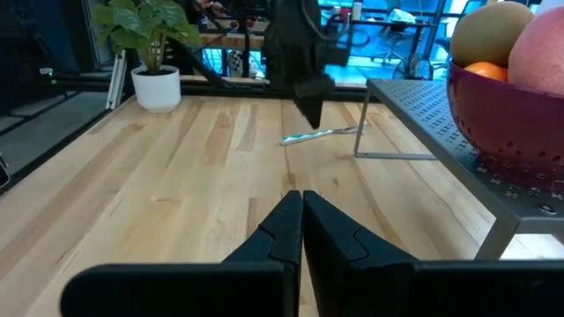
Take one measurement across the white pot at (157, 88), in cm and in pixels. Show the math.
True span: about 8.9 cm
Opposite edges: (135, 89), (179, 88)
Span in the image = sqrt((179 - 135)^2 + (89 - 88)^2) = 44 px
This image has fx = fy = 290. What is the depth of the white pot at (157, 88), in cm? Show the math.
Distance = focal length * true span / span in the image = 290 * 8.9 / 44 = 58.7 cm
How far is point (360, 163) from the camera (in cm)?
48.5
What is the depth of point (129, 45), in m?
0.514
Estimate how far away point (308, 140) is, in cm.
54.8
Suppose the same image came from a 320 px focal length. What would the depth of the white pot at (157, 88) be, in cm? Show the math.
Distance = focal length * true span / span in the image = 320 * 8.9 / 44 = 64.7 cm
